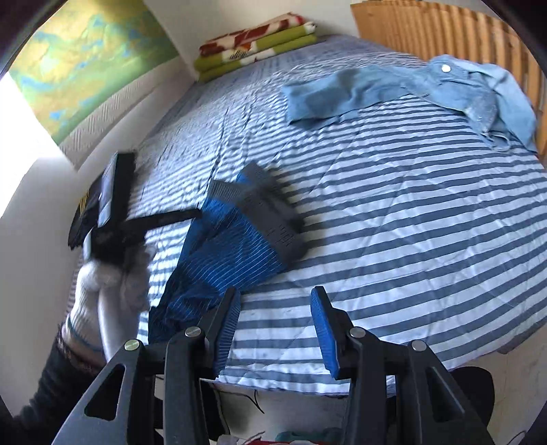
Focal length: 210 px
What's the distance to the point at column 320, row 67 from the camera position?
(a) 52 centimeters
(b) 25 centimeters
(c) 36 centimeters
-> (a) 52 centimeters
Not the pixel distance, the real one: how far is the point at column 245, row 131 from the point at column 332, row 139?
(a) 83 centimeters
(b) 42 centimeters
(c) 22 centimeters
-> (c) 22 centimeters
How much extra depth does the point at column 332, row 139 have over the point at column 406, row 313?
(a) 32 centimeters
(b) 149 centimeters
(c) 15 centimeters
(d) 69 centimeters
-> (c) 15 centimeters
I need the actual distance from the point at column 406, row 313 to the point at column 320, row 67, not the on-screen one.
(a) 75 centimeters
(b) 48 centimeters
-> (a) 75 centimeters
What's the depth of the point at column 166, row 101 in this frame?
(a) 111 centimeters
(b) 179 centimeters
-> (a) 111 centimeters
